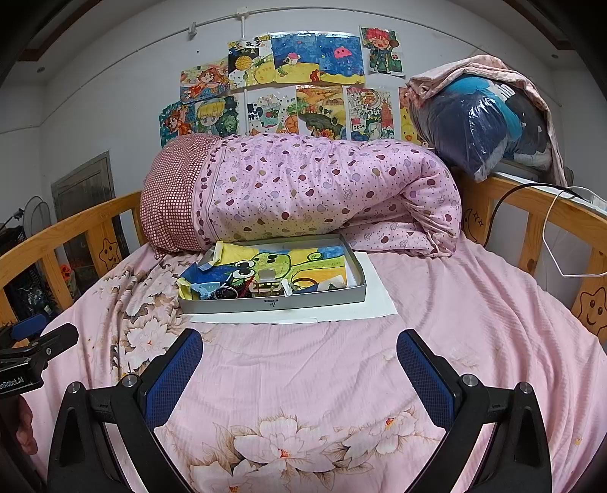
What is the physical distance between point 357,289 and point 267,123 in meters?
1.08

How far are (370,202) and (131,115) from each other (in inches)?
60.22

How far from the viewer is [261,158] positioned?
1.891 ft

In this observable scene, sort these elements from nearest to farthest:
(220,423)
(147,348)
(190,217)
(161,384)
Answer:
(161,384)
(220,423)
(147,348)
(190,217)

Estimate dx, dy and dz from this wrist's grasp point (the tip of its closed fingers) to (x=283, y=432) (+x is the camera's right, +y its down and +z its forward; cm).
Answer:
(-1.8, 14.0, 7.0)

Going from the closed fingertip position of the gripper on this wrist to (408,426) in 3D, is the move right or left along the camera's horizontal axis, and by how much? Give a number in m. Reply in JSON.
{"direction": "right", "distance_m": 0.104}

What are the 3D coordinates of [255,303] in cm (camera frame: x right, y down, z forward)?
(-7.5, 6.8, 39.1)

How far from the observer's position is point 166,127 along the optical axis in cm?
103.1

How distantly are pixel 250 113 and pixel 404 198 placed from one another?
38.37 inches

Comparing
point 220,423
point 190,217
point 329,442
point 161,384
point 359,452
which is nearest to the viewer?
point 161,384

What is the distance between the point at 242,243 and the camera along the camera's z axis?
0.60 meters

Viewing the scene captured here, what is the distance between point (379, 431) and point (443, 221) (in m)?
0.47

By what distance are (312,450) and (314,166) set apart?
547mm

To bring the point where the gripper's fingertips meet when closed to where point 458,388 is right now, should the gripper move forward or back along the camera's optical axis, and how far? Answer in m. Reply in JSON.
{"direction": "back", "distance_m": 0.071}

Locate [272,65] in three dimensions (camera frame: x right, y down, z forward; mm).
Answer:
(-147, -1067, 910)

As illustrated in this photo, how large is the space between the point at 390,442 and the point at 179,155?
83.8 centimetres

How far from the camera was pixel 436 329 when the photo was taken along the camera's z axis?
29.2cm

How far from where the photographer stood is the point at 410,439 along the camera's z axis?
15.8cm

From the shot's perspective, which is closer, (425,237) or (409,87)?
(425,237)

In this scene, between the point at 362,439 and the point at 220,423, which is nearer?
the point at 362,439

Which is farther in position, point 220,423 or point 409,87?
point 409,87

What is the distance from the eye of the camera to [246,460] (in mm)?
166

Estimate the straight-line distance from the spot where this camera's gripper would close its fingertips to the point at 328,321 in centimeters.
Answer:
24.6

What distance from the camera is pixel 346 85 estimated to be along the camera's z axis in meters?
0.97

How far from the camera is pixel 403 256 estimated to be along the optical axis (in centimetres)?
52.1

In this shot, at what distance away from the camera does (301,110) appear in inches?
41.09

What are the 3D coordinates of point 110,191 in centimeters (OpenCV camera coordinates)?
(-130.6, -50.4, 116.0)
